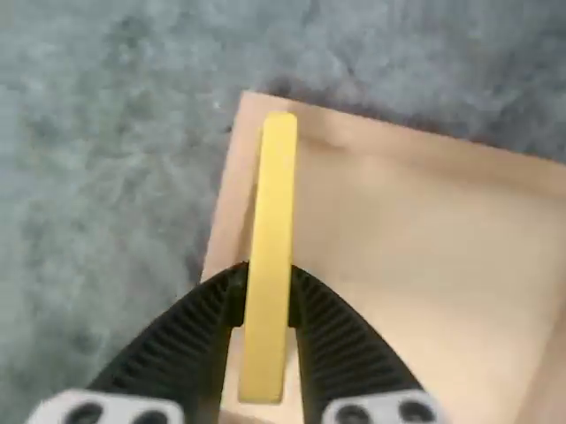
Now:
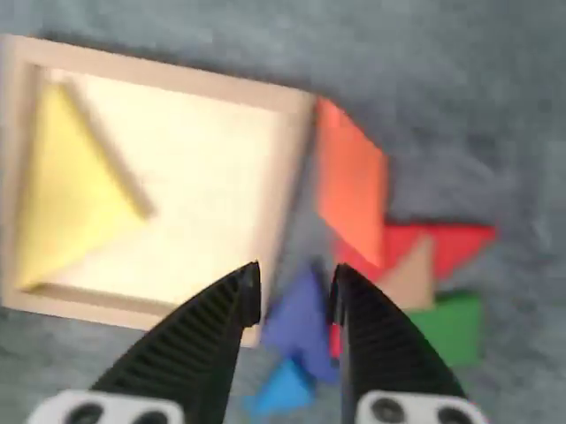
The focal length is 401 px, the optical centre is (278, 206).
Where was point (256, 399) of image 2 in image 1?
out of view
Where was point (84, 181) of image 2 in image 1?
hidden
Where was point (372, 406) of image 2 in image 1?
on the gripper
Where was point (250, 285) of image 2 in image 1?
on the gripper
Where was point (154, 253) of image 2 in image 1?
hidden
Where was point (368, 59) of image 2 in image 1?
out of view
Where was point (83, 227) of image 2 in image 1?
hidden
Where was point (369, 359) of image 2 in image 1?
on the gripper
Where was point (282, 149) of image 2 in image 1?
out of view
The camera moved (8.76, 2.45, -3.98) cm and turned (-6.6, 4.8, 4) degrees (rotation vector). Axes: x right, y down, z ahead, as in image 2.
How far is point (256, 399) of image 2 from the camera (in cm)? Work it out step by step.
Same point in image 1: out of view, so can't triangulate
Depth by eye ~ 20.8 cm
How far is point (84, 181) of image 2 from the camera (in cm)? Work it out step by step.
Same point in image 1: hidden, so can't triangulate
Depth by eye ~ 17.0 cm
